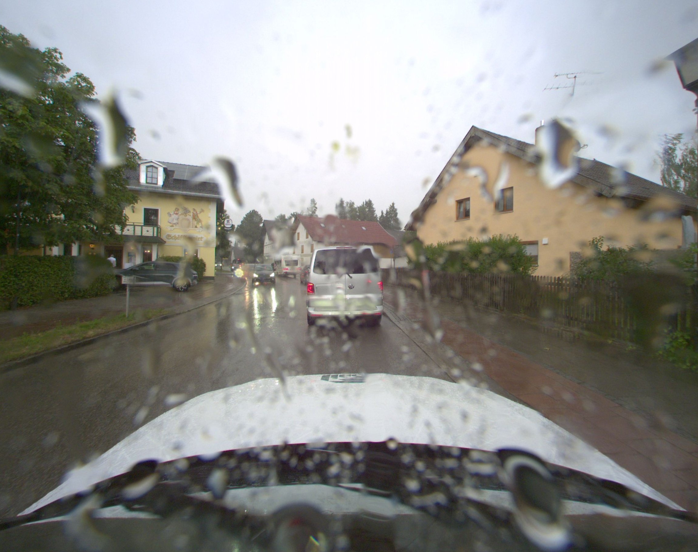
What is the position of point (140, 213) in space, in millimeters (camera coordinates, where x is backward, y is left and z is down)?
(-21498, 15602, -4592)

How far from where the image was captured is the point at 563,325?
640cm

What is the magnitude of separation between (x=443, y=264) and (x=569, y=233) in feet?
17.0

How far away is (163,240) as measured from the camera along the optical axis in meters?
22.3

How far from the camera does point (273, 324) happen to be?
757cm

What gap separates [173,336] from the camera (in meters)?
22.6

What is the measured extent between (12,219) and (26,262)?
2.41m

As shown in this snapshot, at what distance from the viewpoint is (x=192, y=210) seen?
23.0 meters

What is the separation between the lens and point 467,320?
738 cm

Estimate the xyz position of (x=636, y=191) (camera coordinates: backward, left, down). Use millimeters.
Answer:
(-11723, -11227, -3284)

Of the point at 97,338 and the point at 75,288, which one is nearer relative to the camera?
the point at 97,338

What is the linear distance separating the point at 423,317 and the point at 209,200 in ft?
70.7

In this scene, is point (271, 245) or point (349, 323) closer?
point (349, 323)

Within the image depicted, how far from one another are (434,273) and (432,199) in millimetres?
7815

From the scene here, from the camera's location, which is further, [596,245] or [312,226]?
[312,226]

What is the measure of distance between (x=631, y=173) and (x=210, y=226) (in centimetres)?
2920

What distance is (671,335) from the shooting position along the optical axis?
4.33m

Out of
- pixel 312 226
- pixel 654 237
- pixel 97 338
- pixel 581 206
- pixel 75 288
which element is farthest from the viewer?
pixel 312 226

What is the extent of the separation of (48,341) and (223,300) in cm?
789

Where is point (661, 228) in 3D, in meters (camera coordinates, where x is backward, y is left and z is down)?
(-12.67, -13.06, -1.97)

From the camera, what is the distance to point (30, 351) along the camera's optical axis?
16.4 ft

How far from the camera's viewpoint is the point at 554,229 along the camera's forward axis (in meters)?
12.6

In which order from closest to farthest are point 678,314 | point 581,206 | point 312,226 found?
point 678,314 → point 581,206 → point 312,226
